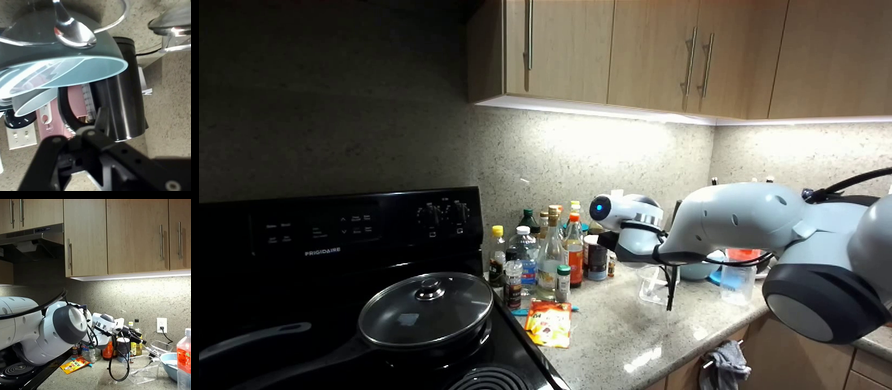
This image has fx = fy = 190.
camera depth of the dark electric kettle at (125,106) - 18 inches
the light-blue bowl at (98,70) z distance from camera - 16 inches
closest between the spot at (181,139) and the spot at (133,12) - the spot at (133,12)
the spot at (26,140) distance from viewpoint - 38 inches
